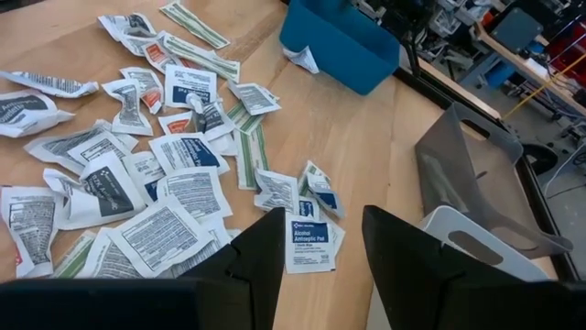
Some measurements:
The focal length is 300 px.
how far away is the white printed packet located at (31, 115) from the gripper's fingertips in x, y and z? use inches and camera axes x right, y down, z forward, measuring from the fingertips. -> (-8.0, -2.2, 4.2)
